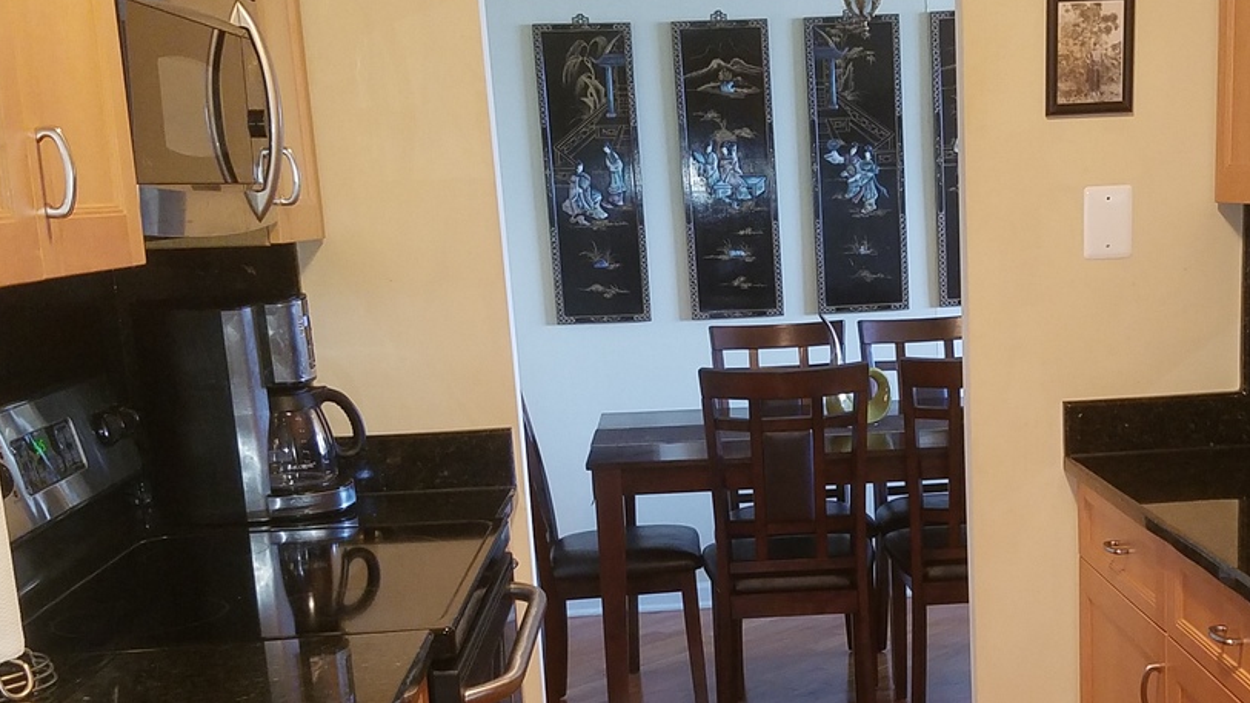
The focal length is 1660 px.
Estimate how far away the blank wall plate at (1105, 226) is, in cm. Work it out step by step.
Endpoints: (1108, 185), (1107, 259)
Actual span ≈ 13.5 cm
Span in the image = √((1108 - 1107)² + (259 - 185)²) = 74 px
Distance from the camera = focal length · actual span / span in the image = 1660 · 13.5 / 74 = 302.8 cm
